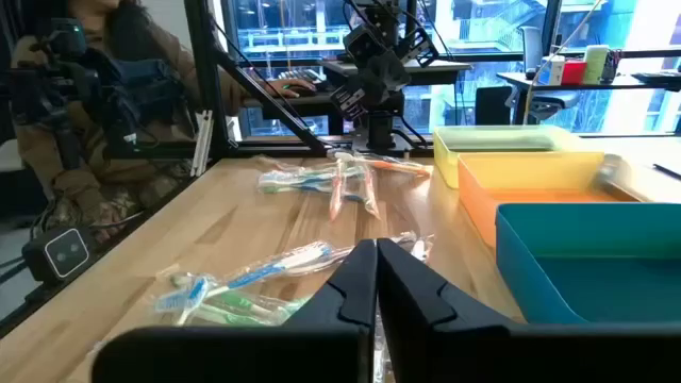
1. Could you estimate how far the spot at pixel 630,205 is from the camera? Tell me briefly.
Maybe 37.7 cm.
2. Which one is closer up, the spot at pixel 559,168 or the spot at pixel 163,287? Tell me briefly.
Should be the spot at pixel 163,287.
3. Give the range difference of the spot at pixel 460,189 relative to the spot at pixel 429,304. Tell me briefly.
About 48.1 cm further away.
